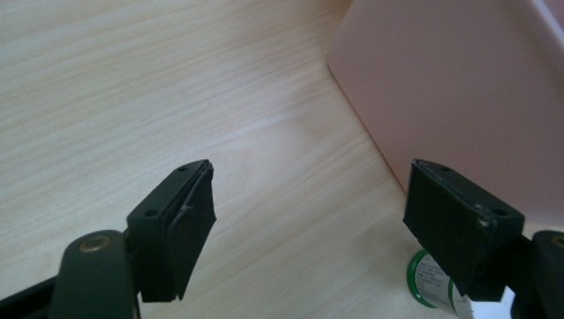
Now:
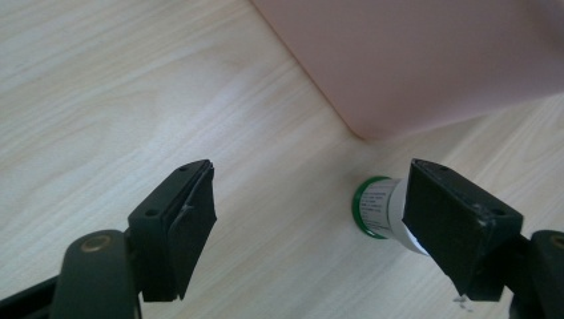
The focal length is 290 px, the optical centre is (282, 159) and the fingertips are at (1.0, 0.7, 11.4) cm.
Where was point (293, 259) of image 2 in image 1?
[351, 316]
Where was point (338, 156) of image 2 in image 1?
[397, 225]
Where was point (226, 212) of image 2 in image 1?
[297, 266]
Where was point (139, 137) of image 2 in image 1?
[230, 191]
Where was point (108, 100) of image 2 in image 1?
[209, 155]
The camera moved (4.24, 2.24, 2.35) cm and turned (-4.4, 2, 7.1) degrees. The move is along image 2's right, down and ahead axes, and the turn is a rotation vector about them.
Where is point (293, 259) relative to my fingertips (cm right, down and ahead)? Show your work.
In image 1: (351, 316)
Lens distortion: small
Corrected for the turn = (351, 316) rotated by (4.4, -2, -7.1) degrees = (355, 279)
Shift in x = 355 - 293 = 62 px
Pixels from centre = 355 - 282 = 73 px
Depth = (focal length × move right - pixels from centre × move ahead) / shift = (290 × 4.24 - 73 × 2.35) / 62 = (1229.6 - 171.55) / 62 = 1058.05 / 62 = 17.1 cm
Right of the camera = (x - centre x) × depth / focal length = (293 - 282) × 17.1 / 290 = 0.6 cm
Down from the camera = (y - centre y) × depth / focal length = (259 - 159) × 17.1 / 290 = 5.9 cm
Offset = (right, down, depth) - fingertips = (0.6, 5.9, 17.1) - (1.0, 0.7, 11.4) = (-0.4, 5.2, 5.7) cm
Between the fingers? no
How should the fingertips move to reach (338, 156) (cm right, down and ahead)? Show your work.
In image 1: (397, 225)
Lens distortion: small
Corrected for the turn = (397, 225) rotated by (4.4, -2, -7.1) degrees = (390, 188)
Shift in x = 390 - 338 = 52 px
Pixels from centre = 390 - 282 = 108 px
Depth = (focal length × move right - pixels from centre × move ahead) / shift = (290 × 4.24 - 108 × 2.35) / 52 = (1229.6 - 253.8) / 52 = 975.8 / 52 = 18.8 cm
Right of the camera = (x - centre x) × depth / focal length = (338 - 282) × 18.8 / 290 = 3.6 cm
Down from the camera = (y - centre y) × depth / focal length = (156 - 159) × 18.8 / 290 = -0.2 cm
Offset = (right, down, depth) - fingertips = (3.6, -0.2, 18.8) - (1.0, 0.7, 11.4) = (2.6, -0.9, 7.4) cm
Between the fingers? no
